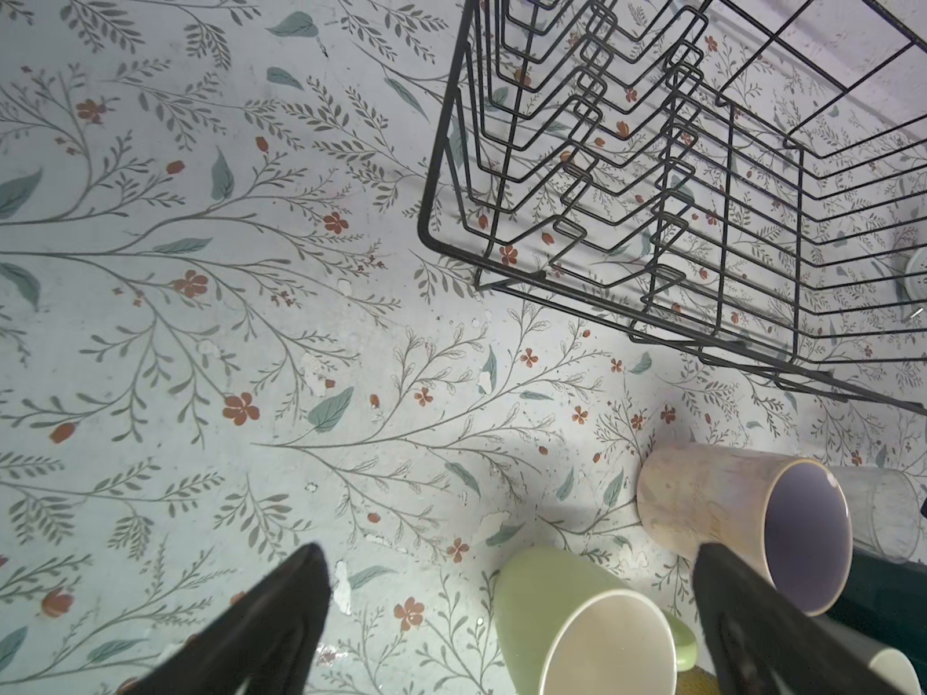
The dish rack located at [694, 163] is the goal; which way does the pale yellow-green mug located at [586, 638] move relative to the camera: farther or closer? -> farther
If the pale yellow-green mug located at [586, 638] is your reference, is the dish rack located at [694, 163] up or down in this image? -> up
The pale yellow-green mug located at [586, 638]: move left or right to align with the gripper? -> left
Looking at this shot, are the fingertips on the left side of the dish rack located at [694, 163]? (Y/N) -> Y
